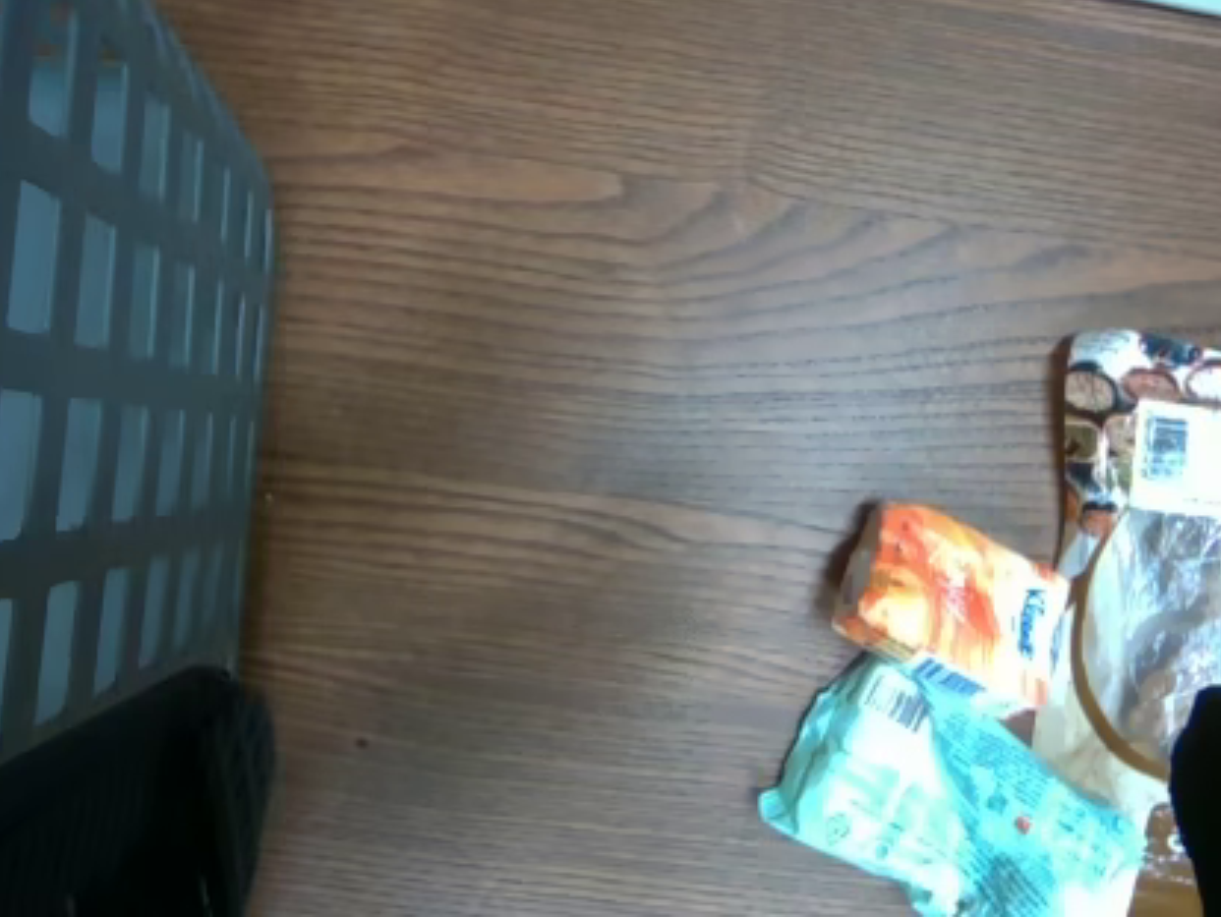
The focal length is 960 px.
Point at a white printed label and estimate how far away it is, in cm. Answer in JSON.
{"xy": [1204, 455], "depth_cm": 34.2}
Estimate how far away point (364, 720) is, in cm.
34.5
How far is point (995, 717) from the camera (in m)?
0.338
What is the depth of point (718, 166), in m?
0.371
